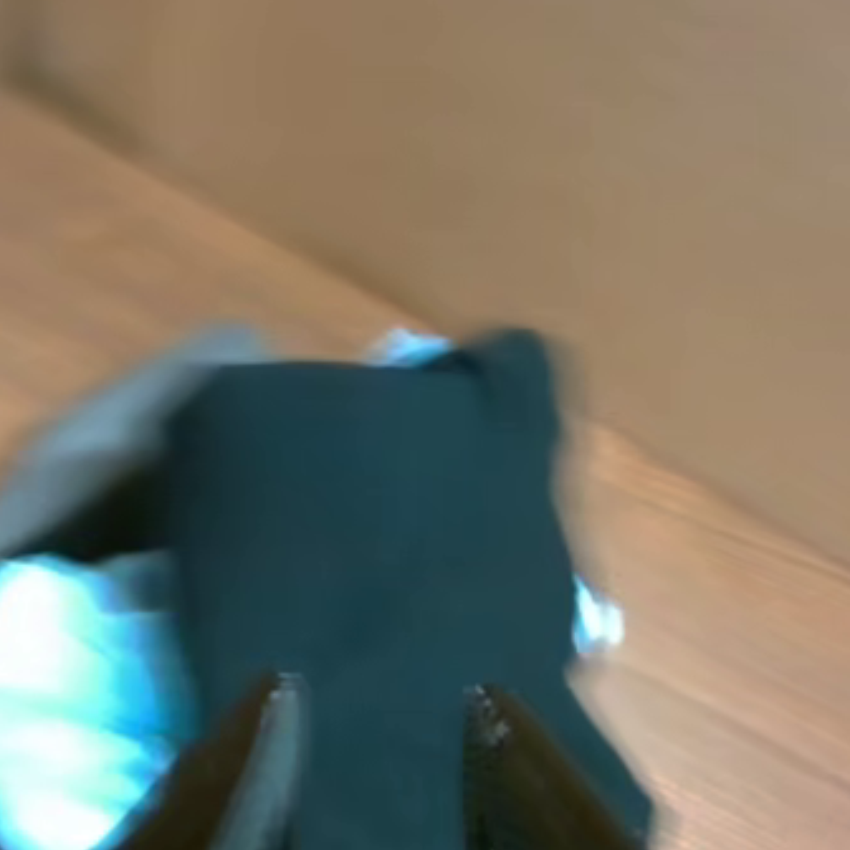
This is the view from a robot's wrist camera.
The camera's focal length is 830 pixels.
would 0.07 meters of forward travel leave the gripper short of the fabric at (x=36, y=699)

Yep.

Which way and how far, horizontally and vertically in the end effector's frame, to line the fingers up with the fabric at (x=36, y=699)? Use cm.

Left: 11.9 centimeters, down: 13.8 centimeters.

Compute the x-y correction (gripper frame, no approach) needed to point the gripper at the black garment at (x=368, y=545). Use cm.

Left: 0.6 centimeters, down: 9.8 centimeters.

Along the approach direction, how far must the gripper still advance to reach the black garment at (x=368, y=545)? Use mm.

Around 176 millimeters.

